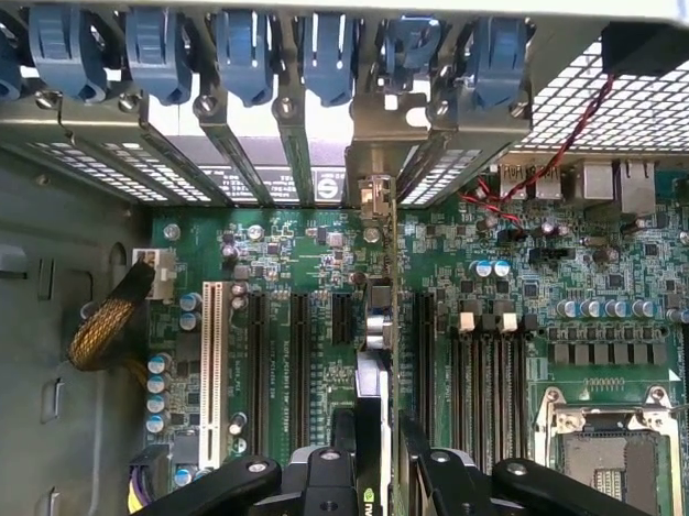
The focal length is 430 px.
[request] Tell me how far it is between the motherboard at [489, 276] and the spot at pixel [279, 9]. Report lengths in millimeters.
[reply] Around 181 millimetres.
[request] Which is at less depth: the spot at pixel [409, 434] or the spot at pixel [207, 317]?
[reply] The spot at pixel [409, 434].
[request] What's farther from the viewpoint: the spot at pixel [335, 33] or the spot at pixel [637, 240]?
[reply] The spot at pixel [637, 240].
